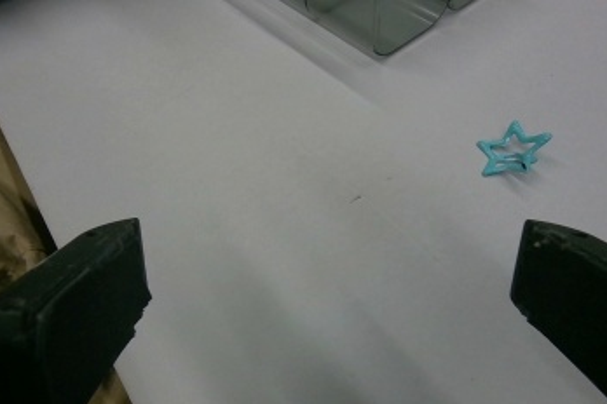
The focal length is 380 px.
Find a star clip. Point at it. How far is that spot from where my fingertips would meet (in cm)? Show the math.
Where the fingertips would meet: at (325, 230), depth ≈ 11.2 cm
Star clip: at (513, 161), depth ≈ 16.8 cm
Ahead = object depth - fingertip depth = 16.8 - 11.2 = 5.6 cm
Right of the fingertips ≈ 8.8 cm
Down from the fingertips ≈ -2.8 cm
Straight-line distance = sqrt(ahead^2 + right^2 + down^2) = sqrt(5.6^2 + 8.8^2 + (-2.8)^2) = 10.8 cm
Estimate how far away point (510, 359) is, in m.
0.130
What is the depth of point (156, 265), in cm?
16.7
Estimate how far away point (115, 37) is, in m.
0.265
